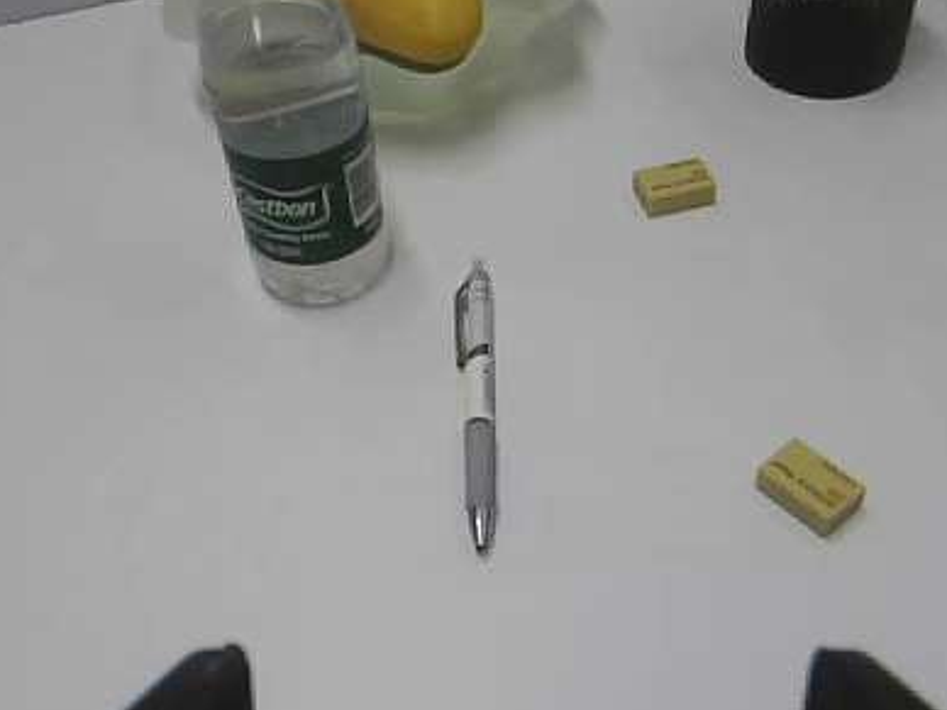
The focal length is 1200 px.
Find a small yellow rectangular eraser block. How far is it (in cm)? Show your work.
Pixel: (823, 494)
Edge pixels: (771, 458), (850, 515)
Apparent size = √((850 − 771)² + (515 − 458)²) = 97 px
True size ≈ 3.4 cm
Depth = focal length × true size ÷ apparent size = 1200 × 3.4 ÷ 97 = 42.1 cm
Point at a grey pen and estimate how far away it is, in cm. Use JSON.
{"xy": [477, 303], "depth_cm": 49.2}
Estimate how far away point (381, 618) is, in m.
0.407
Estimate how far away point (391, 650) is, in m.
0.399
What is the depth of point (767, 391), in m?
0.468
